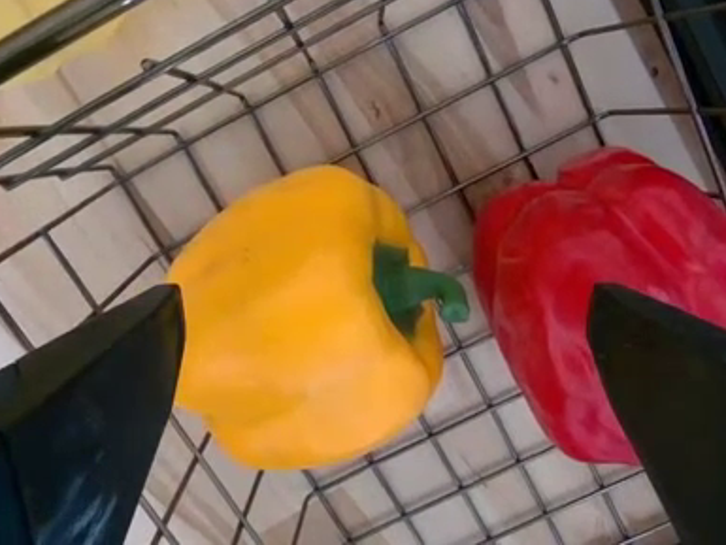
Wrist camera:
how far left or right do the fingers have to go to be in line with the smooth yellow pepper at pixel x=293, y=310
Left: 1.9cm.

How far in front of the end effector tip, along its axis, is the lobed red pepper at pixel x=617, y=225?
4.6cm.

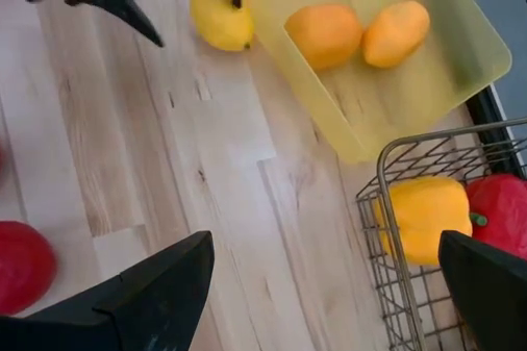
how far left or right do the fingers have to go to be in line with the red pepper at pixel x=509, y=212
Right: 17.2cm.

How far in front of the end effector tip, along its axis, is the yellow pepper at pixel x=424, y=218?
15.2cm.

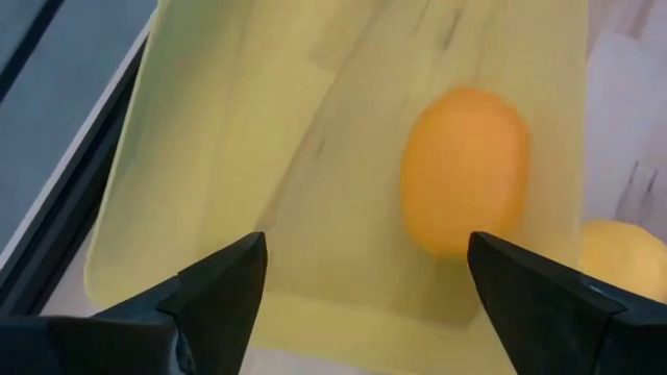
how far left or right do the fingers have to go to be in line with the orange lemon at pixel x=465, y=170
Right: 4.4cm.

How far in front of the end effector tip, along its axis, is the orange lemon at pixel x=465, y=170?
4.0cm.

